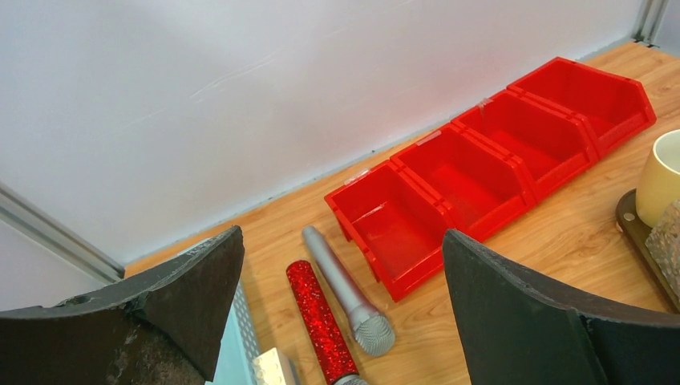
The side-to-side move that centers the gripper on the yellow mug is 0.340 m to the right.
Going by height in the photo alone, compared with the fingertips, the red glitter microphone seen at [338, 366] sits lower.
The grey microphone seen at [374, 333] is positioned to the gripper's right.
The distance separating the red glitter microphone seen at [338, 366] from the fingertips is 0.302 m.
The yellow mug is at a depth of 0.373 m.
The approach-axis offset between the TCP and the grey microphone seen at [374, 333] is 0.050 m.
